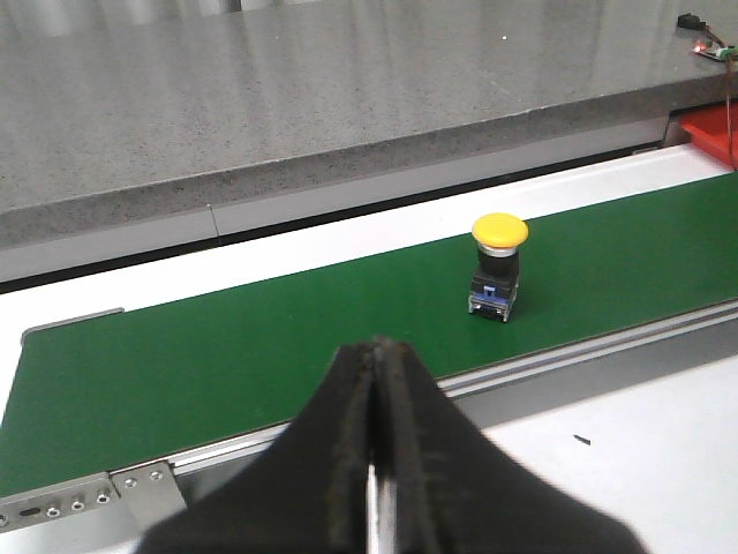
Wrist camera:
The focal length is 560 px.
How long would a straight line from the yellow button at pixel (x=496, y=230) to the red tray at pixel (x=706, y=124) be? 52.5 centimeters.
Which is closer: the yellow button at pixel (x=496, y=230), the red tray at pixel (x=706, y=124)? The yellow button.
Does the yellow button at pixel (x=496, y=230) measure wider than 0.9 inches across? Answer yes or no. Yes.
